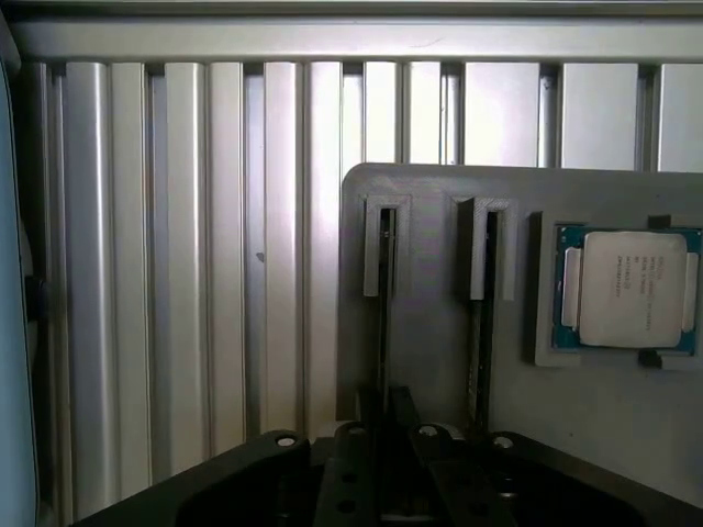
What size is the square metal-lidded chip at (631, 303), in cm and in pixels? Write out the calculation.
Physical span: about 4.2 cm
Edges: (629, 347), (635, 231)
Span in pixels = sqrt((635 - 629)^2 + (347 - 231)^2) = 116 px
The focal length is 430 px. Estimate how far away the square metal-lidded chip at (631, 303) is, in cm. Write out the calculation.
Depth = focal length * physical span / span in pixels = 430 * 4.2 / 116 = 15.6 cm
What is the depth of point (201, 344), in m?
0.179
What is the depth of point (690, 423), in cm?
17.0
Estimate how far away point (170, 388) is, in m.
0.180
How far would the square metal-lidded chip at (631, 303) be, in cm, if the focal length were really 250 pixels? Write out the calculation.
Depth = focal length * physical span / span in pixels = 250 * 4.2 / 116 = 9.1 cm
